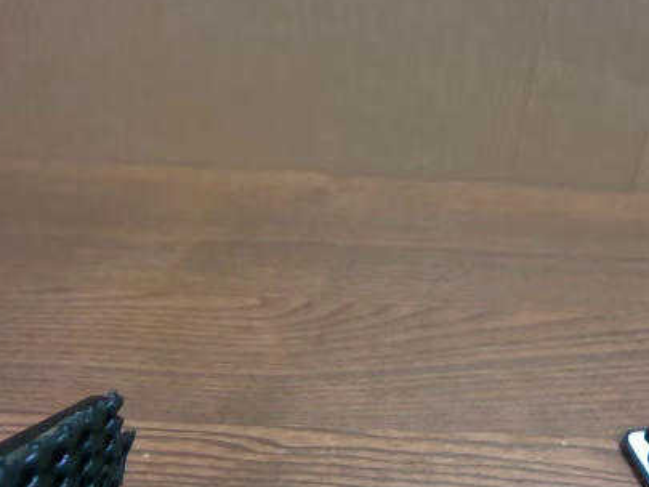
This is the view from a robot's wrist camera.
**Question:** Estimate the camera's range to the brown cardboard wall at column 372, row 63. Use a full sentence.
**Answer:** From the lens, the brown cardboard wall at column 372, row 63 is about 56.5 centimeters away.

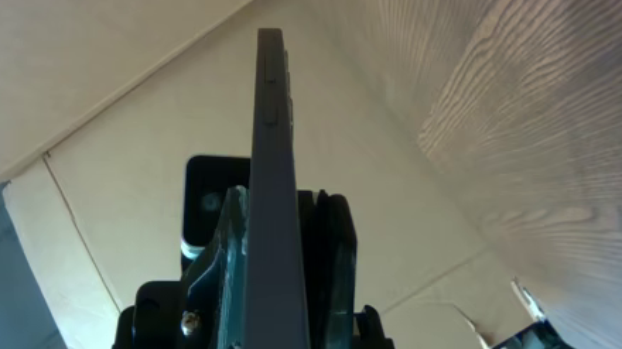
**Question:** Estimate the camera's range to the phone at column 274, row 202. Use a full sentence.
**Answer:** From the lens, the phone at column 274, row 202 is about 8.7 centimeters away.

